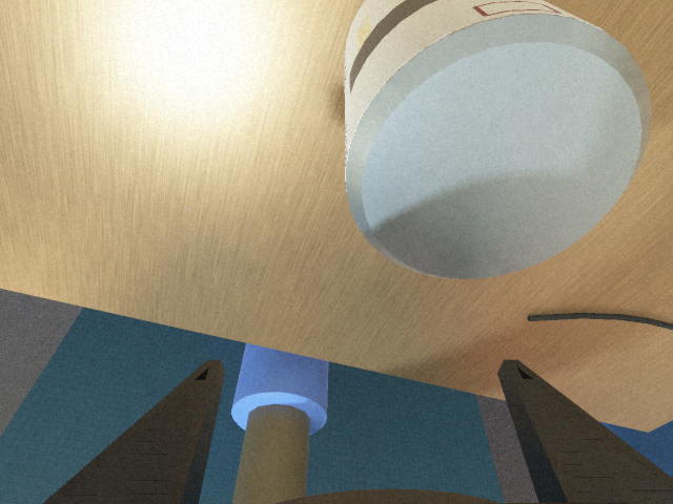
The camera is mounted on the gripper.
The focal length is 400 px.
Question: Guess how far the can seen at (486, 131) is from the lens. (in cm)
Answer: around 9.0 centimetres

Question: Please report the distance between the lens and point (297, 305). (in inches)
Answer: around 11.7 inches

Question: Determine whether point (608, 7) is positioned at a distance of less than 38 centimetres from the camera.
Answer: yes

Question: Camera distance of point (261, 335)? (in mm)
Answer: around 321 millimetres

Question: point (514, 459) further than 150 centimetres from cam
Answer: yes

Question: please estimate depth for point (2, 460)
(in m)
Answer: around 0.426 metres

